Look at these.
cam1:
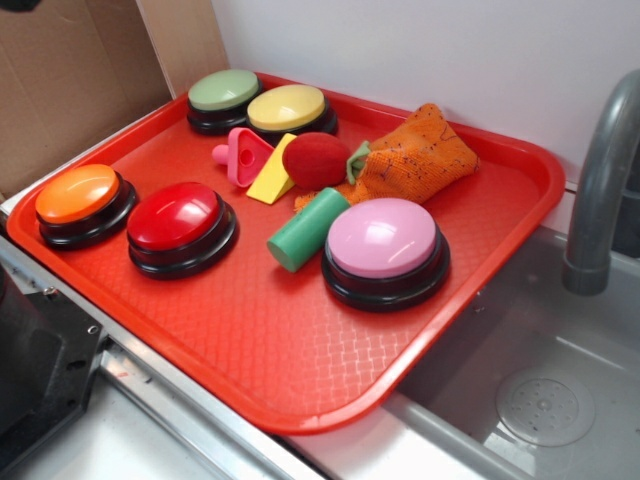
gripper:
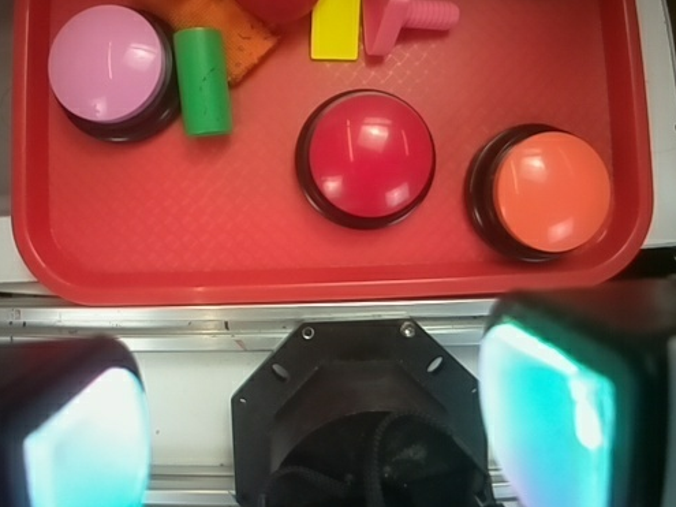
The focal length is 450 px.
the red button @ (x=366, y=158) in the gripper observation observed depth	25.8 centimetres
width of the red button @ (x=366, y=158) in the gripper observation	8.1 centimetres
